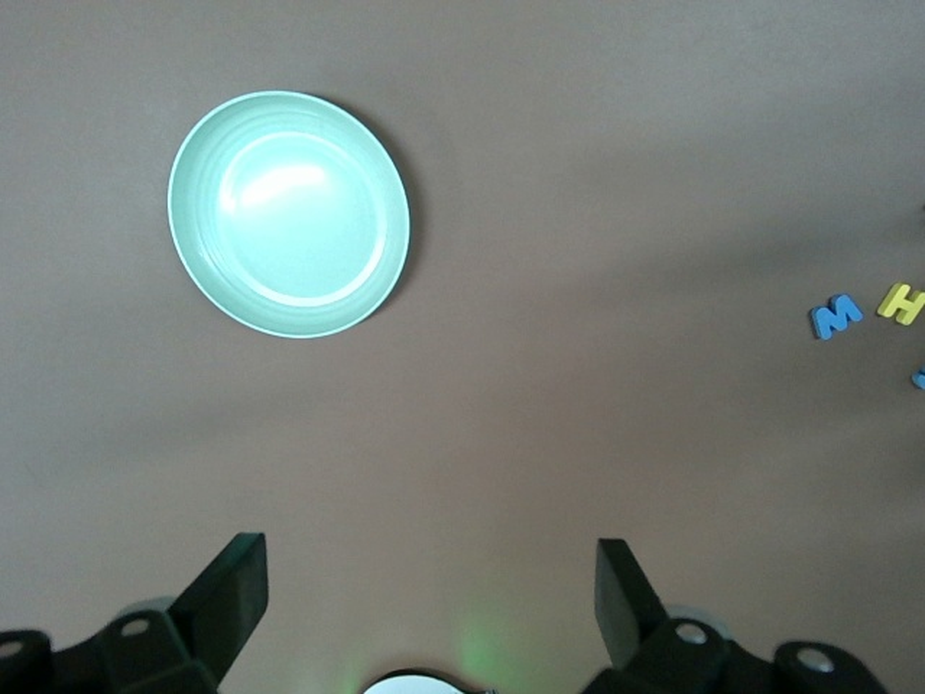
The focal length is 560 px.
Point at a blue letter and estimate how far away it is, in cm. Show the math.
Position in the image: (833, 317)
Edges: (814, 328), (855, 303)
Size in the image = √((855 − 814)² + (328 − 303)²) = 48 px
Real size ≈ 4.1 cm
Depth = focal length × real size / size in the image = 560 × 4.1 / 48 = 47.8 cm
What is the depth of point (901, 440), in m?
0.556
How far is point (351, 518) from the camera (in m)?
0.591
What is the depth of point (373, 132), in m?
0.460
